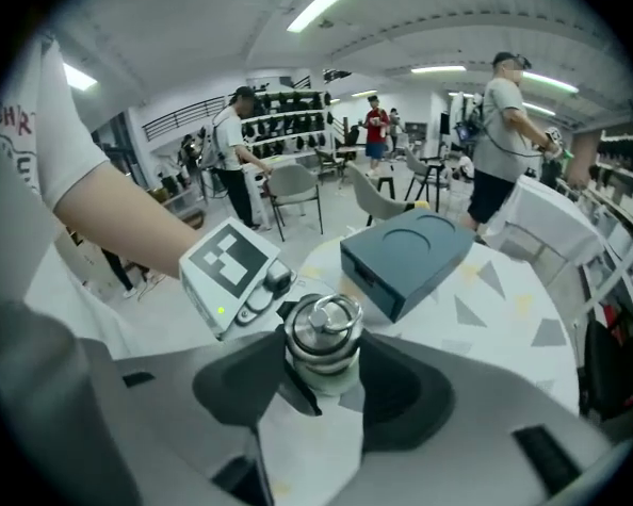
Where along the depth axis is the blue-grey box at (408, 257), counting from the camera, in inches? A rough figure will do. Approximately 9 inches
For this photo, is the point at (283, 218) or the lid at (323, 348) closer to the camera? The lid at (323, 348)
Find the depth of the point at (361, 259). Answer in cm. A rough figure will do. Approximately 24 centimetres
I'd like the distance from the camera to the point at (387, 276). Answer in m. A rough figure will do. Approximately 0.20 metres
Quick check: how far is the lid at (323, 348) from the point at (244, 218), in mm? Approximately 2063 millimetres
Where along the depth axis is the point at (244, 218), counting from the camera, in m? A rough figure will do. Approximately 1.88 metres
